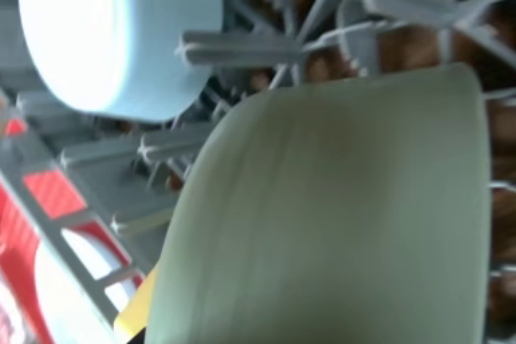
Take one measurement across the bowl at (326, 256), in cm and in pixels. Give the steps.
True size ≈ 5.3 cm
Opposite edges: (164, 246), (489, 246)
Size in the image = 489 - 164 = 325 px
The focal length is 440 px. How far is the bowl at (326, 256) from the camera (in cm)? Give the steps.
Depth = focal length × true size / size in the image = 440 × 5.3 / 325 = 7.2 cm
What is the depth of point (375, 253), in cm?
6.6
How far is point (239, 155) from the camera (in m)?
0.079
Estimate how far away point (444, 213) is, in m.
0.066
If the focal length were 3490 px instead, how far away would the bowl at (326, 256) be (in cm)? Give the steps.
Depth = focal length × true size / size in the image = 3490 × 5.3 / 325 = 56.9 cm
